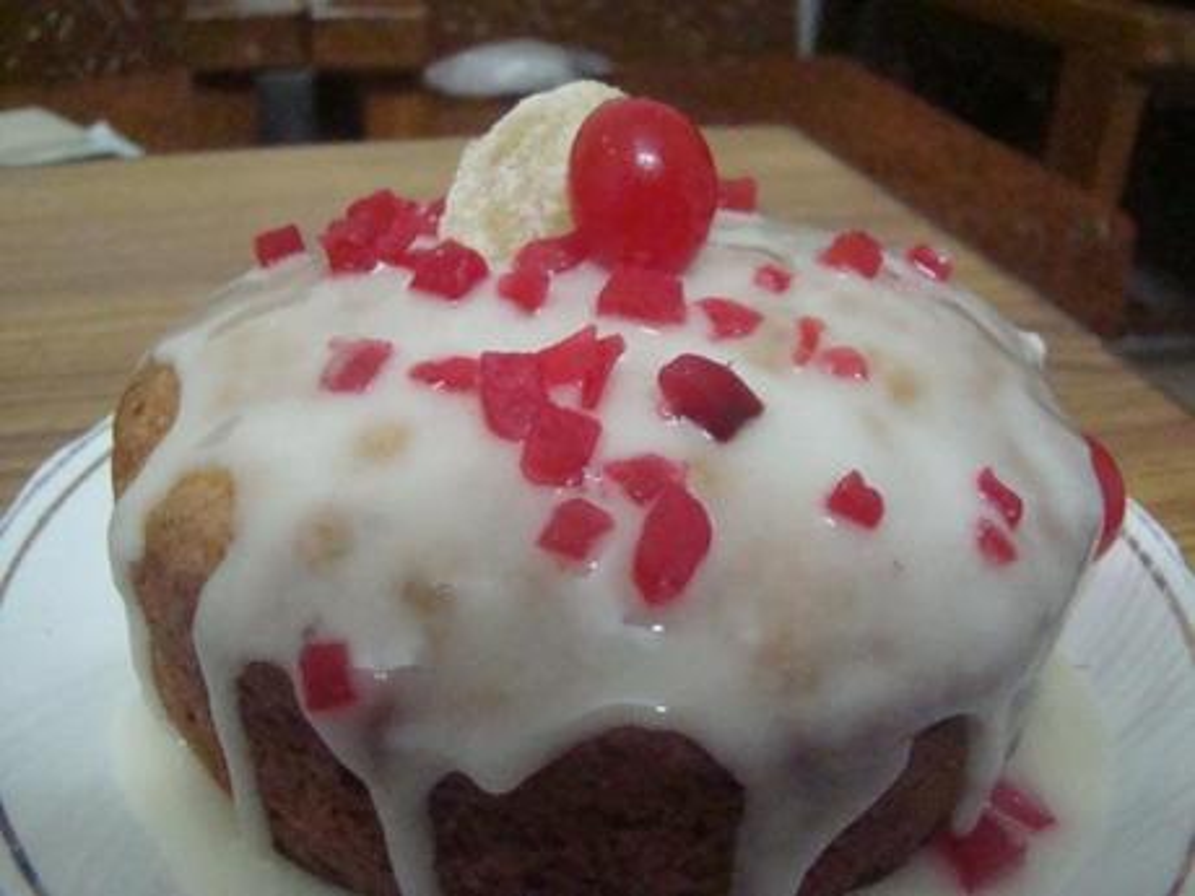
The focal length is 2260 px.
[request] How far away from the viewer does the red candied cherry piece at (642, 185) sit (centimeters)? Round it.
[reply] 32 cm.
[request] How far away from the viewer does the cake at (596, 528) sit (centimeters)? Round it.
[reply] 29 cm.
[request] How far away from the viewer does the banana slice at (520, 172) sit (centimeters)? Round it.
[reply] 34 cm.
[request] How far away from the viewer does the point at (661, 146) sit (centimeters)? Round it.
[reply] 32 cm.
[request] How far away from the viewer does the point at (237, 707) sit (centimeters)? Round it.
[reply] 31 cm.
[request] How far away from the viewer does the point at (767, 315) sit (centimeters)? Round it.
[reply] 32 cm.
